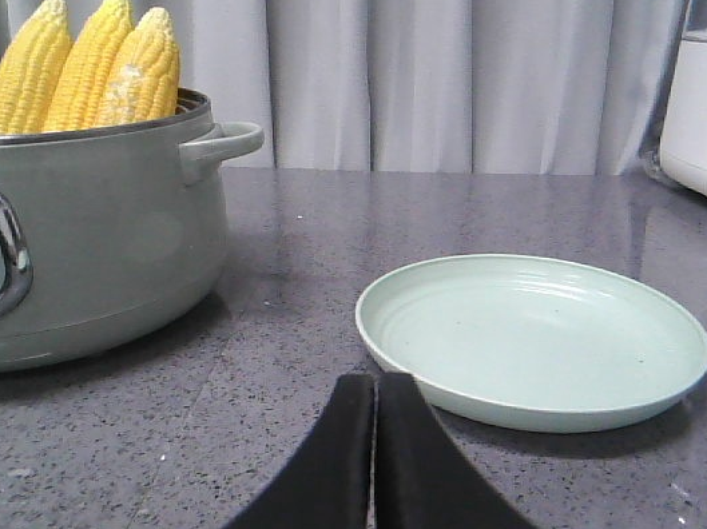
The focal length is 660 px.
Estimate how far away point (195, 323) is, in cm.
44.1
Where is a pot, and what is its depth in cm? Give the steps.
Pixel: (88, 234)
Edge pixels: (80, 132), (125, 341)
Span in pixels = √((125 - 80)² + (341 - 132)²) = 214 px
True span ≈ 11.8 cm
Depth = focal length × true span / span in pixels = 660 × 11.8 / 214 = 36.4 cm
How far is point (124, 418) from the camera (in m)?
0.341
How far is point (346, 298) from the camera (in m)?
0.481
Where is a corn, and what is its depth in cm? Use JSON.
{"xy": [23, 83], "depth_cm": 46.2}
